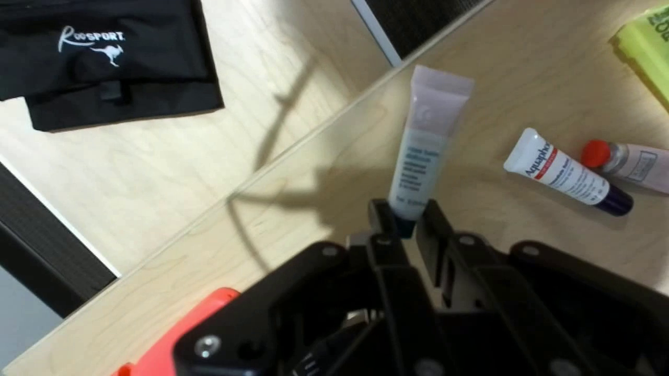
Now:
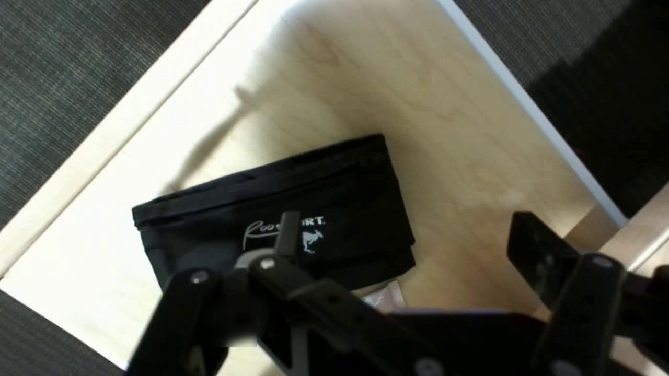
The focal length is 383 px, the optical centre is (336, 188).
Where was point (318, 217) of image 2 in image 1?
[118, 32]
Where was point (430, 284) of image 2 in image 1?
[237, 127]
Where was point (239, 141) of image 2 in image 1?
out of view
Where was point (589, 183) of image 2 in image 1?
[391, 57]
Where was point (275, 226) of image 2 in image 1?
[86, 36]
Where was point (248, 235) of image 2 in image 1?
[64, 40]
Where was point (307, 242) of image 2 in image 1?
[112, 56]
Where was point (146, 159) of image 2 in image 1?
out of view
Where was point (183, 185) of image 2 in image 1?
out of view
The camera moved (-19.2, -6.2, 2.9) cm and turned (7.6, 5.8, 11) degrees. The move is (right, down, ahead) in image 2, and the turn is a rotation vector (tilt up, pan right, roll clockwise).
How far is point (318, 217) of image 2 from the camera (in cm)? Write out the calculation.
Match in image 1: (118, 32)
Lens distortion: small
Corrected for the turn = (118, 32) rotated by (-7.6, -5.8, -11) degrees = (51, 128)
Parallax in x = 51 - 318 = -267 px
Pixels from centre = 51 - 336 = -285 px
Depth = (focal length * move right - pixels from centre * move ahead) / parallax = (383 * (-19.2) - (-285) * 2.9) / (-267) = (-7353.6 - (-826.5)) / (-267) = -6527.1 / (-267) = 24.4 cm
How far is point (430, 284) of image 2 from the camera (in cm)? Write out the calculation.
Match in image 1: (237, 127)
Lens distortion: small
Corrected for the turn = (237, 127) rotated by (-7.6, -5.8, -11) degrees = (190, 201)
Parallax in x = 190 - 430 = -240 px
Pixels from centre = 190 - 336 = -146 px
Depth = (focal length * move right - pixels from centre * move ahead) / parallax = (383 * (-19.2) - (-146) * 2.9) / (-240) = (-7353.6 - (-423.4)) / (-240) = -6930.2 / (-240) = 28.9 cm
